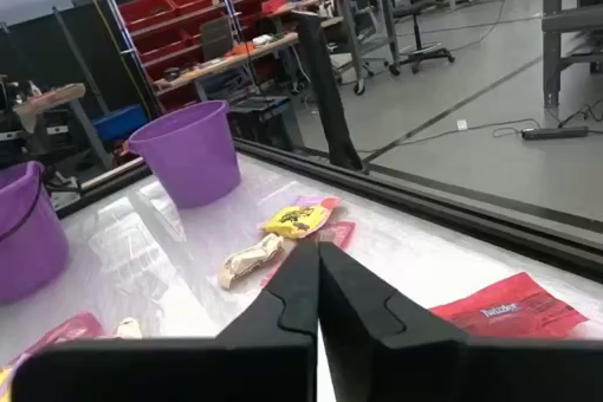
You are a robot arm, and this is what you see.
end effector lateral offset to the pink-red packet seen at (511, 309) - Right by 0.14 m.
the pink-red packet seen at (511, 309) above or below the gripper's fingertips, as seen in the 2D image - Below.
